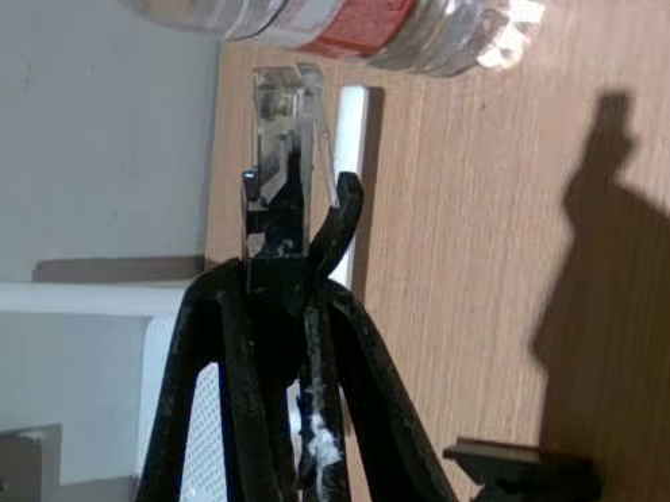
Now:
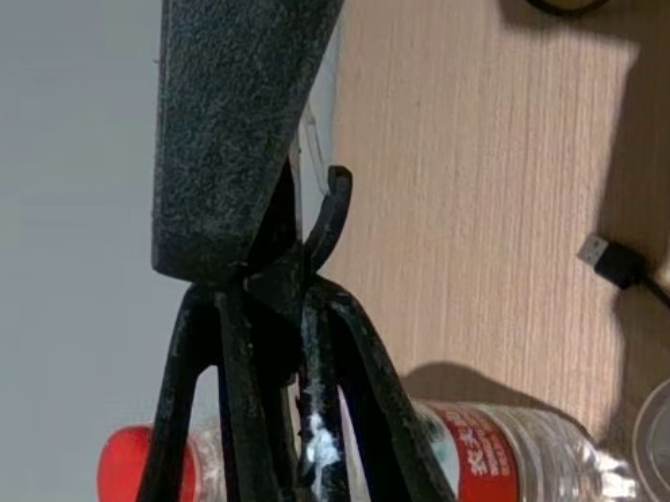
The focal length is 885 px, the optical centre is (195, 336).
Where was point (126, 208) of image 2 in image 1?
out of view
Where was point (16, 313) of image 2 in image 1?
out of view
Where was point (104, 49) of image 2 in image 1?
out of view
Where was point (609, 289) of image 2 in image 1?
out of view
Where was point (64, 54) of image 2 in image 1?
out of view
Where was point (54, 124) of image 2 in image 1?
out of view
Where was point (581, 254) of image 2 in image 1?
out of view
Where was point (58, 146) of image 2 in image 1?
out of view
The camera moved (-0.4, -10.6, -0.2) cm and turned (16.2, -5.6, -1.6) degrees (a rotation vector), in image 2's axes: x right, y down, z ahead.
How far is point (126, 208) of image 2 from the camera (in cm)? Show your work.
Match in image 1: out of view, so can't triangulate
Estimated depth ≈ 48.7 cm
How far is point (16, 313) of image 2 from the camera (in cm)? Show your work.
Match in image 1: out of view, so can't triangulate
Estimated depth ≈ 45.4 cm
